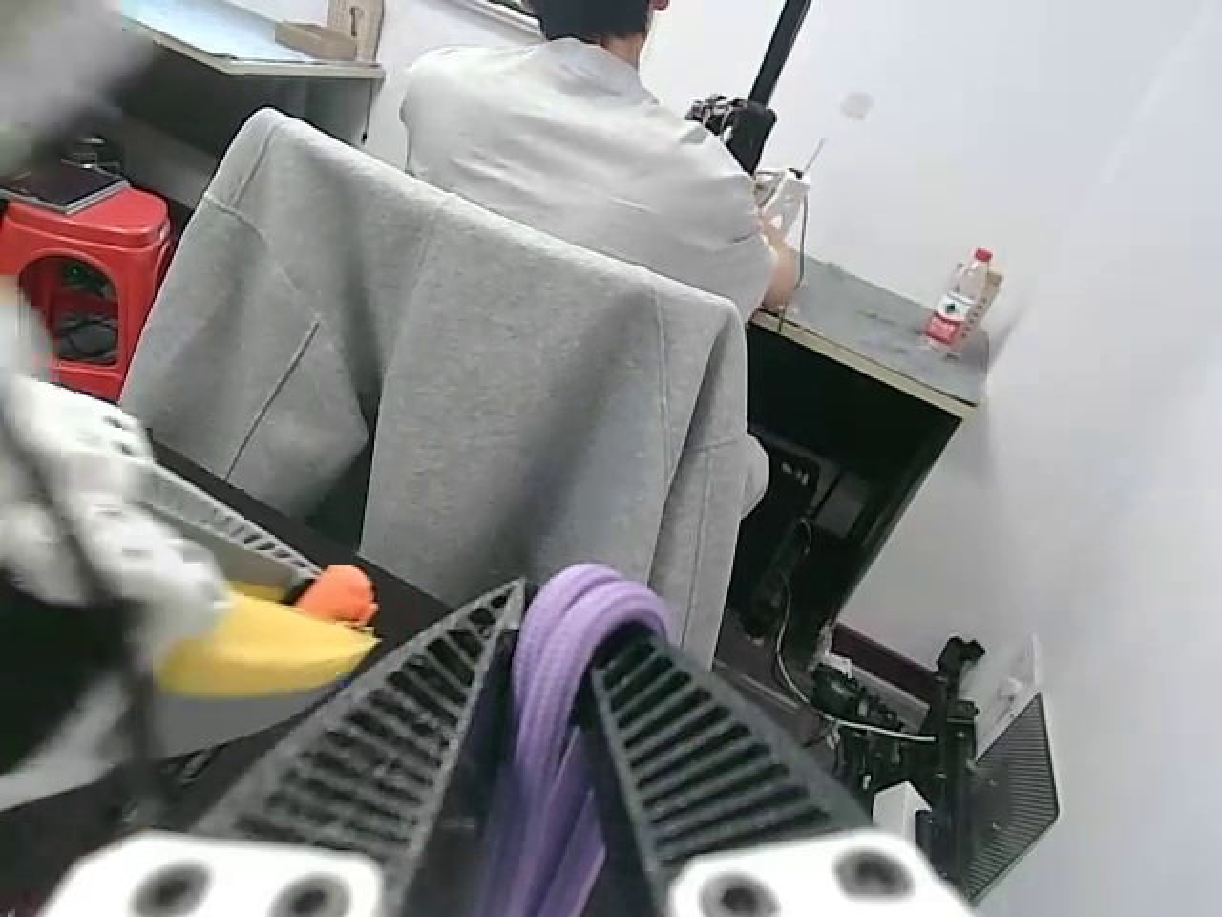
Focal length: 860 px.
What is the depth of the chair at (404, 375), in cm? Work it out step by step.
Actual size ≈ 57.9 cm
Endpoints: (166, 275), (740, 516)
Size in the image = √((740 − 166)² + (516 − 275)²) = 623 px
Distance = focal length × actual size ÷ size in the image = 860 × 57.9 ÷ 623 = 79.9 cm
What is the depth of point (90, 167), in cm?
179.7
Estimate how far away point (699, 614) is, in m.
0.863
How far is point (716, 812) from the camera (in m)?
0.088
